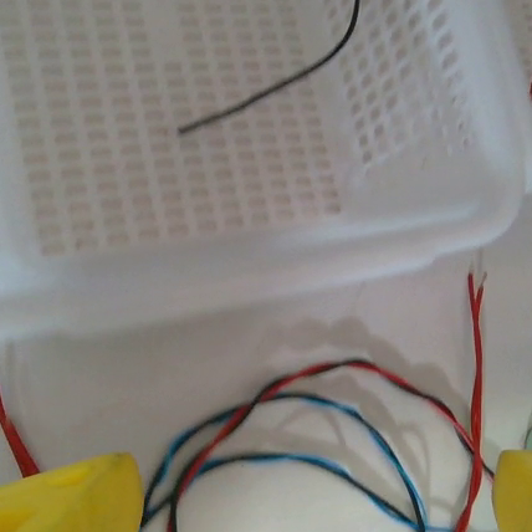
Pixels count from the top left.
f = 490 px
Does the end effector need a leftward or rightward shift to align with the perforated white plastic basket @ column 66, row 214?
Left

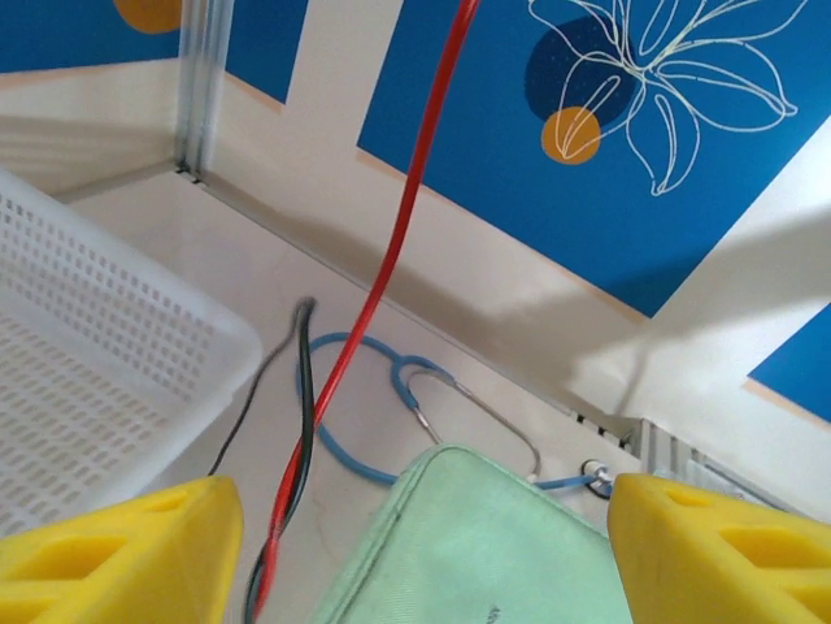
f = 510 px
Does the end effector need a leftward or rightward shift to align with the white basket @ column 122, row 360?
Left

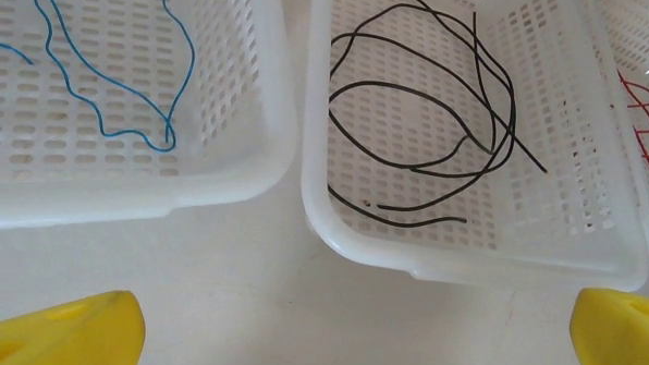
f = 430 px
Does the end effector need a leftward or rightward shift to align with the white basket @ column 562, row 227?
Right

